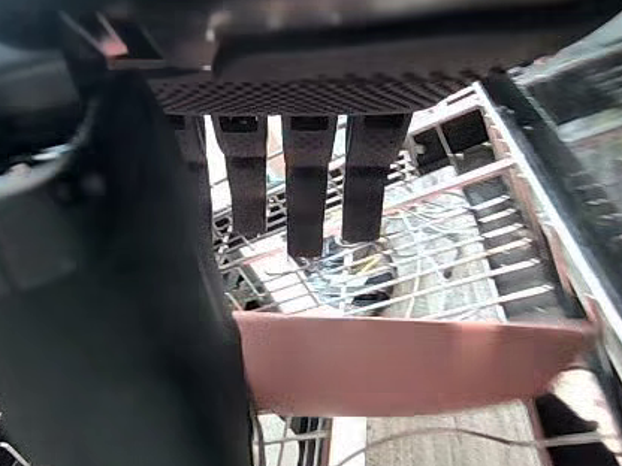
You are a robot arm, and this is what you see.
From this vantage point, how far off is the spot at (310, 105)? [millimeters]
81 mm.
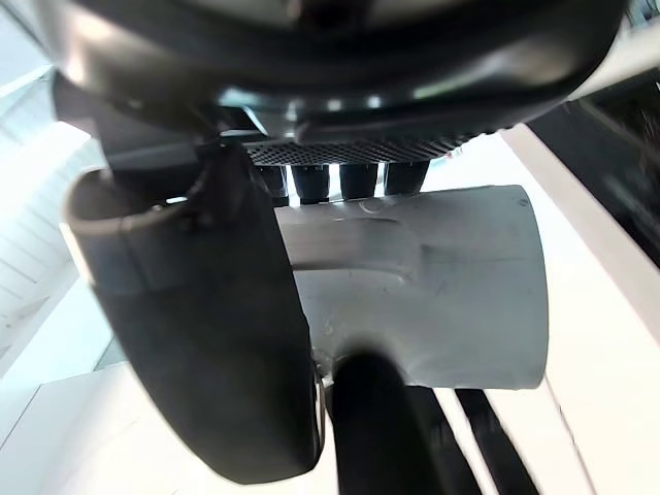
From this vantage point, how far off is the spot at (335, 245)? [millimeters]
88 mm.
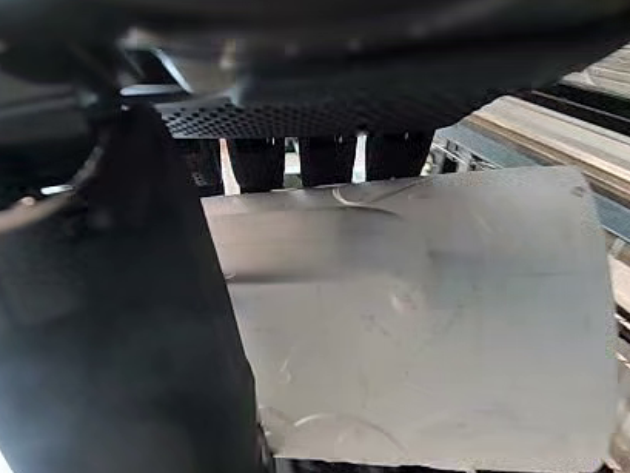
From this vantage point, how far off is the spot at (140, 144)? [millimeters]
50 mm.
